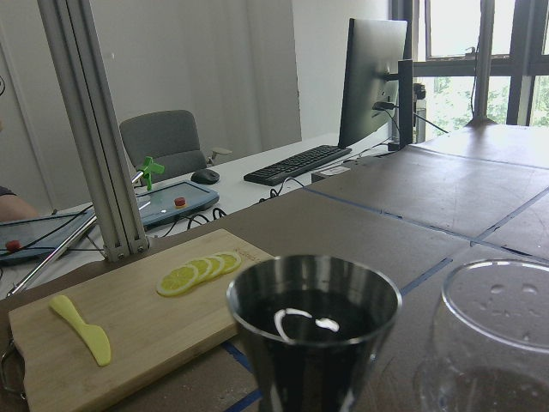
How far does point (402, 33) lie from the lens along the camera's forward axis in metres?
1.271

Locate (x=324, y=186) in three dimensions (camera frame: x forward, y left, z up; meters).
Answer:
(0.889, -0.111, 0.048)

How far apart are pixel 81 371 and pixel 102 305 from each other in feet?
0.378

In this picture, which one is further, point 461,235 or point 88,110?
point 461,235

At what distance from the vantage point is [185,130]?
7.771 ft

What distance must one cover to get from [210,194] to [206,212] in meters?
0.081

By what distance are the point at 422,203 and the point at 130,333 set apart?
1.802 feet

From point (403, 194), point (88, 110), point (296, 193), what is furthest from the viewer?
point (296, 193)

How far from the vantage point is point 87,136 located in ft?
1.892

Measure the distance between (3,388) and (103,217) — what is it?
0.269 m

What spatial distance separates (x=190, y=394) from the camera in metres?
0.382

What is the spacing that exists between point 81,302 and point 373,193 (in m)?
0.566

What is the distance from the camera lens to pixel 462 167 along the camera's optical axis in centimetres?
91.7

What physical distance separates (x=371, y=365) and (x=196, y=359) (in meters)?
0.268

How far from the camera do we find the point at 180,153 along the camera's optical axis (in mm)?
2365

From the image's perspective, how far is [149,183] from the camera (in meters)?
1.274

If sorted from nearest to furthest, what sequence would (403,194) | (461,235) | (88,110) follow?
(88,110) → (461,235) → (403,194)

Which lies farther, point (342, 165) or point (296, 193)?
point (342, 165)

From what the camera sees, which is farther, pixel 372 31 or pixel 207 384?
pixel 372 31

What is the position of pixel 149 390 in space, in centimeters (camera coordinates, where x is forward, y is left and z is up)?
(39.1, 12.3, -17.9)

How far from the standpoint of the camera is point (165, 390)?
0.389m

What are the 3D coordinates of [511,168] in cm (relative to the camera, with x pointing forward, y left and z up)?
(87.6, -52.1, 8.7)

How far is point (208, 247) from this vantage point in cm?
63.1
